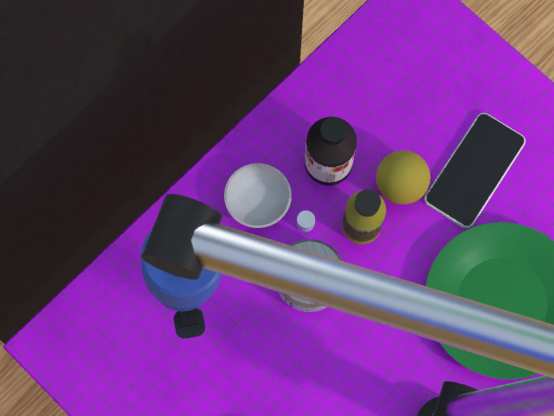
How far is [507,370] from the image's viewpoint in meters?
1.544

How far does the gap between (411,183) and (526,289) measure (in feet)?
0.639

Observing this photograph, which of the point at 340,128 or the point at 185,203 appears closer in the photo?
the point at 185,203

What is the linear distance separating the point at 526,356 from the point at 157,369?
2.197ft

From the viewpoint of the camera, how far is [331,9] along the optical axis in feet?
8.369

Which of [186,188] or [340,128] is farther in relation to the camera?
[186,188]

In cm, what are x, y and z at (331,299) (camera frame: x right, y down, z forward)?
(4.3, 7.3, 103.4)

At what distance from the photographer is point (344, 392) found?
1553 mm

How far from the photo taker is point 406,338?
5.155ft

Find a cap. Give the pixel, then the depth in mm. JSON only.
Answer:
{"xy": [305, 221], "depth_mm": 1590}

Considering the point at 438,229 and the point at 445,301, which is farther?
the point at 438,229

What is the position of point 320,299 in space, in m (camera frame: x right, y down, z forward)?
(0.035, 0.073, 1.039)

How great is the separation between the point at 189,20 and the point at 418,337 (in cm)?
57.5

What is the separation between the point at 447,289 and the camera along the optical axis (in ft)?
5.177

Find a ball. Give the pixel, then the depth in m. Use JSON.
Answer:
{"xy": [402, 177], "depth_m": 1.559}

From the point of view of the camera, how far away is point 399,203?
158.5cm

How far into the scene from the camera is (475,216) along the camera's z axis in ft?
5.267

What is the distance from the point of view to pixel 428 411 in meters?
1.512

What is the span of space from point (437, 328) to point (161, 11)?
0.848 m
